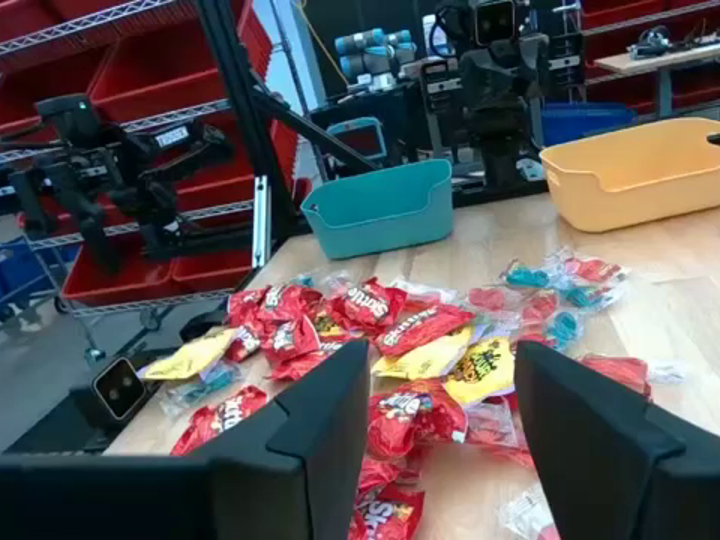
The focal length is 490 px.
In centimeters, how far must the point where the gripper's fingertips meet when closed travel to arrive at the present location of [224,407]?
32.8

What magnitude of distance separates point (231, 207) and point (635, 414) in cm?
156.8

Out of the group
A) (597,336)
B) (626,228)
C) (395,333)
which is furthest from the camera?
(626,228)

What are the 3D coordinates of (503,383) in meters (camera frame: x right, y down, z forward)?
(0.098, 0.078, 0.324)

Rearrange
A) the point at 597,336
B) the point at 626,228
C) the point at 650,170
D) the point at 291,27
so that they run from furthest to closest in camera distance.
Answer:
the point at 291,27 > the point at 650,170 > the point at 626,228 > the point at 597,336

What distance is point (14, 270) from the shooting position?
2923mm

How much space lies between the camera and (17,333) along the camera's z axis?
313.8 cm

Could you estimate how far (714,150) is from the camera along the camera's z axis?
0.539 metres

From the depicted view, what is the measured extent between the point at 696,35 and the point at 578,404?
348.6cm

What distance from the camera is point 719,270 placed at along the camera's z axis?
1.332ft

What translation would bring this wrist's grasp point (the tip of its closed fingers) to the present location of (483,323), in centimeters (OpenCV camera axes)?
(8.9, 2.7, 30.6)

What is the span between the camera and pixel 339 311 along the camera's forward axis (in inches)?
19.29

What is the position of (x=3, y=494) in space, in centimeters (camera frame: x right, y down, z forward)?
(-2.6, 1.6, 3.7)

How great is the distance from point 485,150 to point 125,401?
0.553 metres

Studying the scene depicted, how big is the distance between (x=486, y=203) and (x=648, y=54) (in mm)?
2624

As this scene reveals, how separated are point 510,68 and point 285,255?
0.404m

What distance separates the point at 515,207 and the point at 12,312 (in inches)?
130.86

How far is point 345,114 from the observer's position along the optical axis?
7.767ft

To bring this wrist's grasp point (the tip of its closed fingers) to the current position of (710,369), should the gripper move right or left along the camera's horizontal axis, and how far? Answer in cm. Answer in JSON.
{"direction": "right", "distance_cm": 21.7}

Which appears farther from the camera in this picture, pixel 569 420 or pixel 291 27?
pixel 291 27

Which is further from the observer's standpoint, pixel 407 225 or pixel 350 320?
pixel 407 225

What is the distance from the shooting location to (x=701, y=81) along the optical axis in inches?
107.06

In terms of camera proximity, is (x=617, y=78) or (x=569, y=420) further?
(x=617, y=78)

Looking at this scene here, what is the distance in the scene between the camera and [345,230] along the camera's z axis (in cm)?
62.7

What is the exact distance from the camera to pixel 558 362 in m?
0.089

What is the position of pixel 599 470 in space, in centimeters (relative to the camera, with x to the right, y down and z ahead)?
(3.5, 2.9, 6.8)

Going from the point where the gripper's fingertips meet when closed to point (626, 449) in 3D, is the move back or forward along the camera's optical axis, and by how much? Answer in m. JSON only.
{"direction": "back", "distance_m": 0.047}
